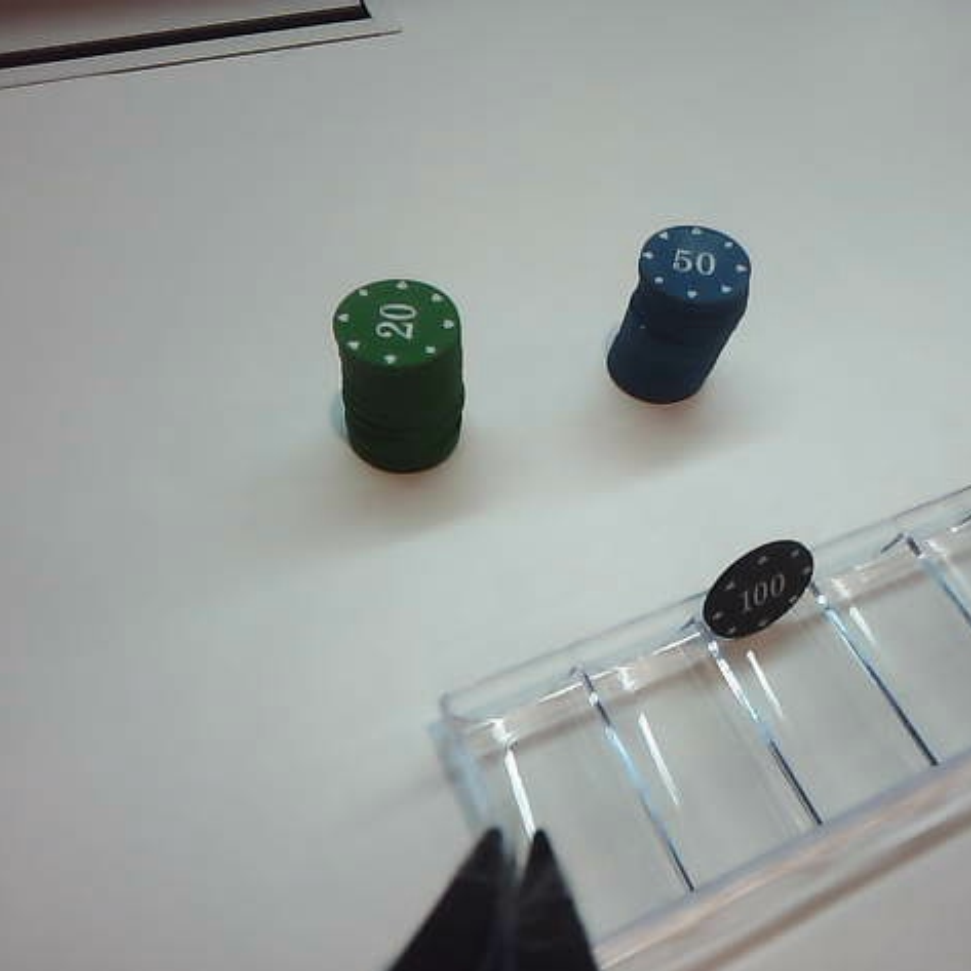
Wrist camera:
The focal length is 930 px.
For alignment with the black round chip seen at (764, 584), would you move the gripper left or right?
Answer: Right
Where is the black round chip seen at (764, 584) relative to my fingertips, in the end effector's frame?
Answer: 0.056 meters to the right; 0.079 meters down; 0.167 meters forward
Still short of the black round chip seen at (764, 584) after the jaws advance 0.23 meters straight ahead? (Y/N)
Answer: N
